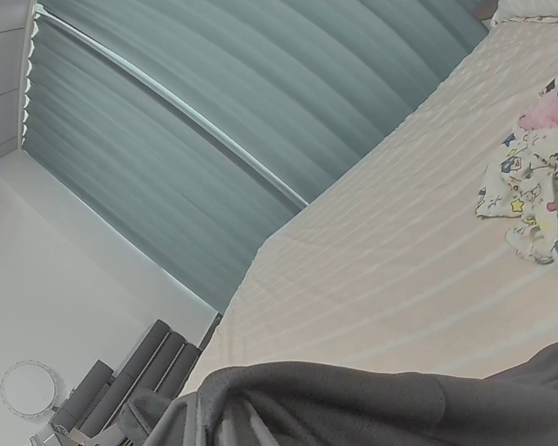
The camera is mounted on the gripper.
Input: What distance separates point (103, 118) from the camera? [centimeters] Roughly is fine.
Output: 191 centimeters
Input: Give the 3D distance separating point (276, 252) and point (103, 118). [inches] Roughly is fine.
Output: 68 inches
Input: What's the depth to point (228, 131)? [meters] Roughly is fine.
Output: 1.79 meters
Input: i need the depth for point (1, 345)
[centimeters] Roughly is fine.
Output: 155 centimeters
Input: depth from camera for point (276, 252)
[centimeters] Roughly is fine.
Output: 145 centimeters
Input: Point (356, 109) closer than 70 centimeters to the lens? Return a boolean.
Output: false
